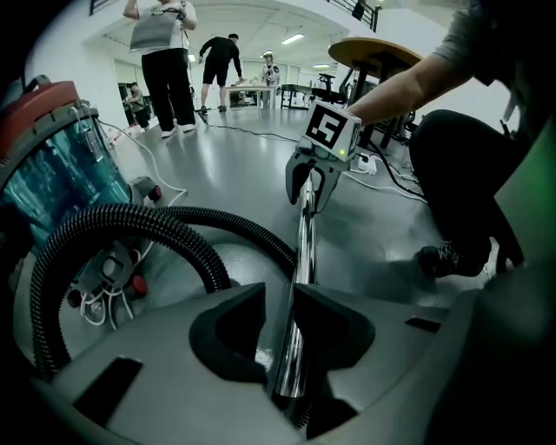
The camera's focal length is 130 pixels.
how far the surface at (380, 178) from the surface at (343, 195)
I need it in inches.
About 14.3 inches.

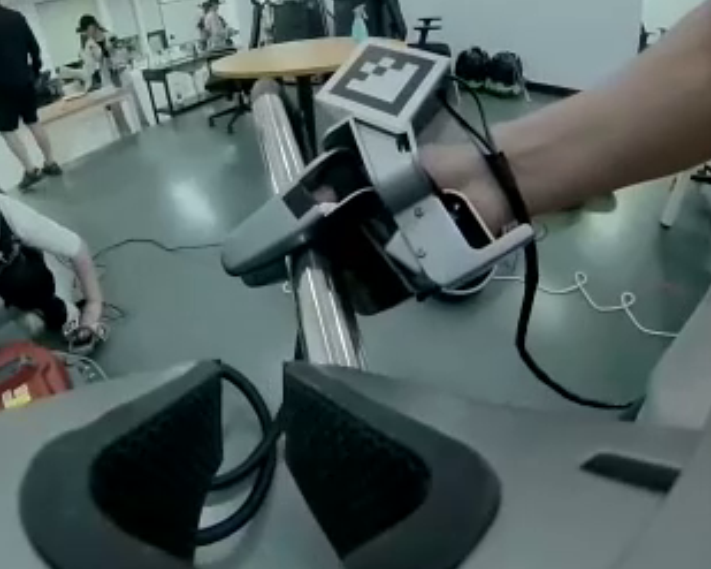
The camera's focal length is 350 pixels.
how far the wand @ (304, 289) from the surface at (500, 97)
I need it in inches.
About 149.8 inches.

